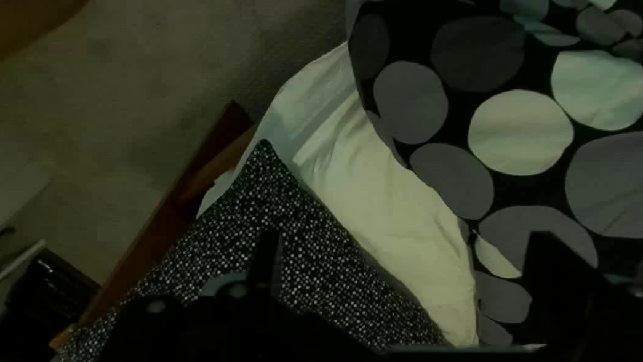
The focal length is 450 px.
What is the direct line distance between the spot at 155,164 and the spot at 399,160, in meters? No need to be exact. Close to 1.13 meters.
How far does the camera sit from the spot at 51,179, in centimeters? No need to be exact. It's roughly 160 centimeters from the lens.
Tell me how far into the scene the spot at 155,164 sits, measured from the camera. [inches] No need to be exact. Roughly 59 inches.
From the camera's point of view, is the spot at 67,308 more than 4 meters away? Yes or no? no
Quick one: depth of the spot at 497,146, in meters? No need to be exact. It's about 0.48 meters away.
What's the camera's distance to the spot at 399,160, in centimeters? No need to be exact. That's 58 centimeters.
